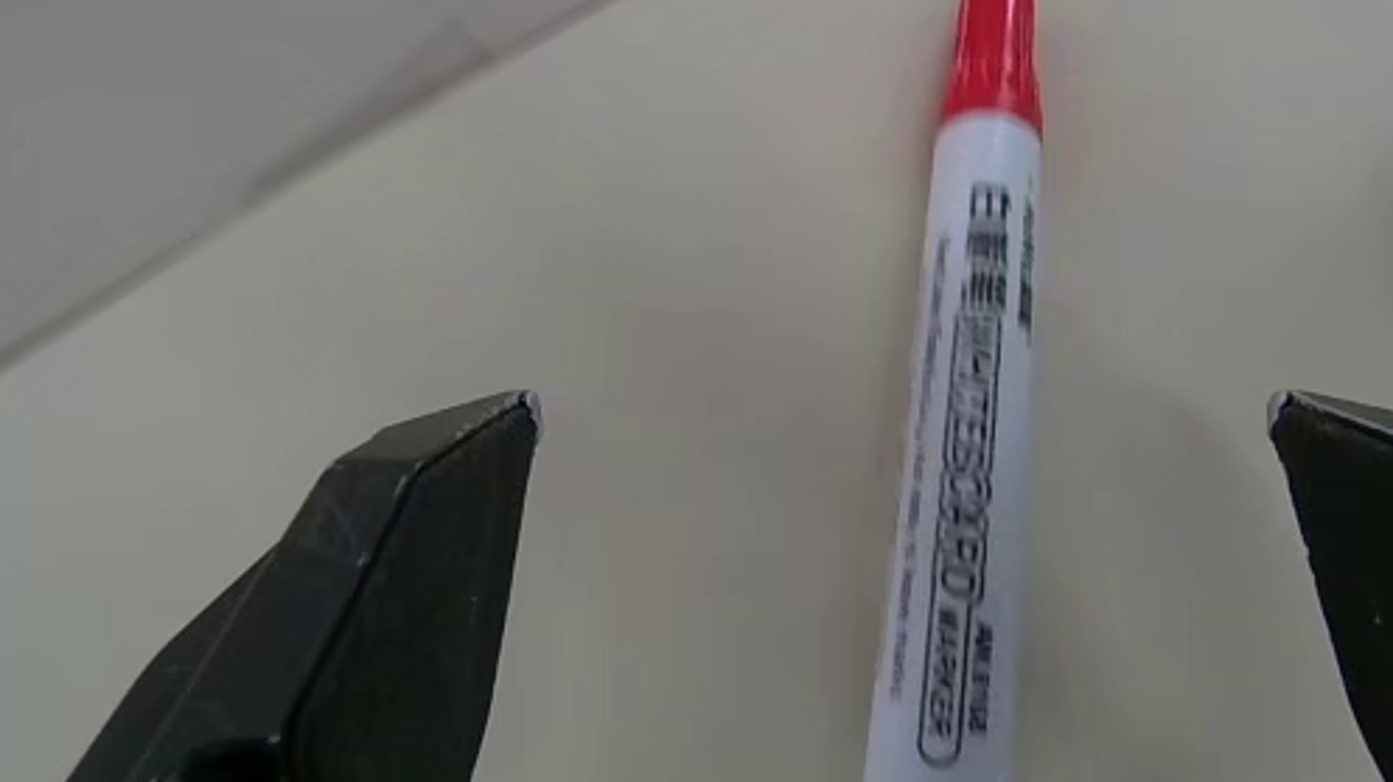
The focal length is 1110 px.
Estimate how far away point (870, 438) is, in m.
0.130
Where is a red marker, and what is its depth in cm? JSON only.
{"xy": [965, 489], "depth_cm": 11.6}
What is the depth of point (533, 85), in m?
0.159
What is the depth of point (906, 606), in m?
0.113
